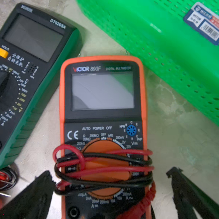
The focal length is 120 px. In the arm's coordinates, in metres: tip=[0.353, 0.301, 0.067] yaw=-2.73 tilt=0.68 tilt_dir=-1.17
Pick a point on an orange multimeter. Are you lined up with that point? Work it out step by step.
Orange multimeter: at (103, 132)
Going straight down, the gripper lands at: (112, 177)
Gap right in the picture ≈ -0.008 m
Gap up in the picture ≈ 0.033 m
Picture right, in the arm's axes = (cos(yaw), sin(yaw)) = (cos(-2.73), sin(-2.73)) = (-0.916, -0.400)
Picture up, in the arm's axes = (-sin(yaw), cos(yaw)) = (0.400, -0.916)
Move = gap right · picture right + gap up · picture up = -0.008 · (-0.916, -0.400) + 0.033 · (0.400, -0.916) = (0.021, -0.027) m
New position = tip + move = (0.353, 0.301) + (0.021, -0.027) = (0.374, 0.274) m
Distance to move = √(0.021² + (-0.027)²) = 0.034 m
Lined up (within 0.02 m)? 0.034 ≥ 0.02, so no
